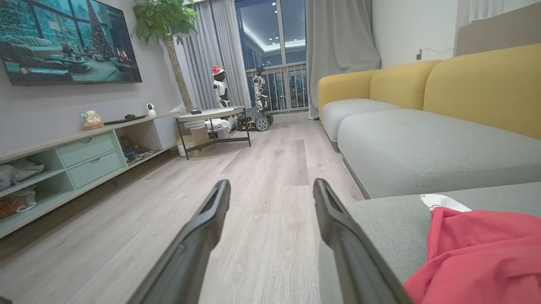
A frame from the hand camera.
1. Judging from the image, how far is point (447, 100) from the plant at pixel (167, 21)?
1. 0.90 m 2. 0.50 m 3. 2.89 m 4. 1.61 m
3
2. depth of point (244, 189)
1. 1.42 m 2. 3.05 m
1
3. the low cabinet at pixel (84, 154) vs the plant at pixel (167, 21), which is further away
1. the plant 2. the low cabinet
1
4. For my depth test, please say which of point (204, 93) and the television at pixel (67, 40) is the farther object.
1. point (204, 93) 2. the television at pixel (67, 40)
1
